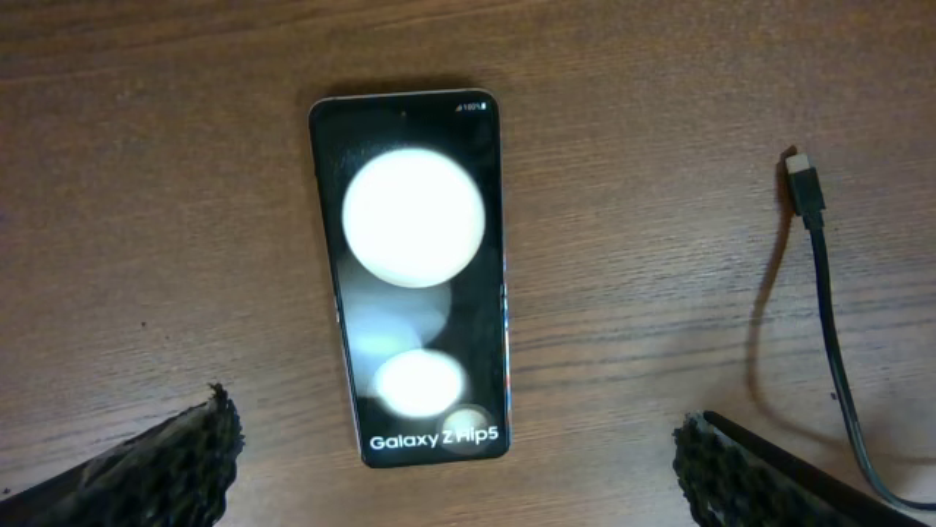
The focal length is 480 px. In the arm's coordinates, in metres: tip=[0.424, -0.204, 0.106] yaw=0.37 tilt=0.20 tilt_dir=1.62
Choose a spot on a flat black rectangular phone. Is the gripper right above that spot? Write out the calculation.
Flat black rectangular phone: pixel (410, 278)
Where the gripper would land: (449, 277)
Offset right in the image ≈ -0.016 m
Offset up in the image ≈ 0.000 m
Image right, in the arm's axes = (cos(yaw), sin(yaw)) = (cos(0.37), sin(0.37)) = (0.932, 0.362)
Image up, in the arm's axes = (-sin(yaw), cos(yaw)) = (-0.362, 0.932)
Move = offset right × image right + offset up × image up = -0.016 × (0.932, 0.362) + 0.000 × (-0.362, 0.932) = (-0.015, -0.006) m
Goal = tip + move = (0.424, -0.204) + (-0.015, -0.006) = (0.409, -0.210) m
Distance to move = √((-0.015)² + (-0.006)²) = 0.016 m
Lined up (within 0.02 m)? 0.016 < 0.02, so yes
